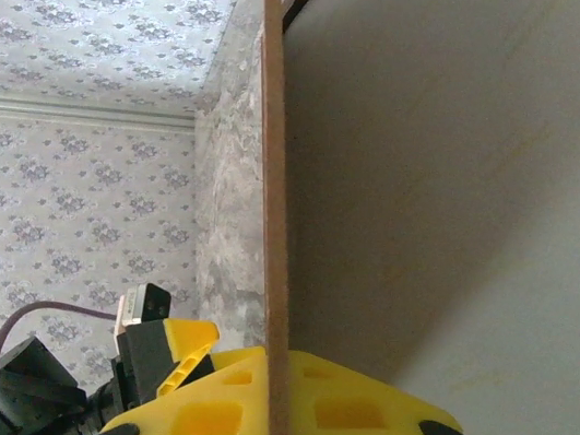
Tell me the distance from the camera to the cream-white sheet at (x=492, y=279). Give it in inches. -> 6.5
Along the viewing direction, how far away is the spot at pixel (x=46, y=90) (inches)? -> 29.5
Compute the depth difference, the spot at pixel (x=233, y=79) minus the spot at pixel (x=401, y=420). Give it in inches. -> 19.1
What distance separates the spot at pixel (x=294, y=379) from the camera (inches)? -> 3.1
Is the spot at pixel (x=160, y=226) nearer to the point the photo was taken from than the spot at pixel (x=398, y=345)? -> no
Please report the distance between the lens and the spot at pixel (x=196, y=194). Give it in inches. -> 30.9
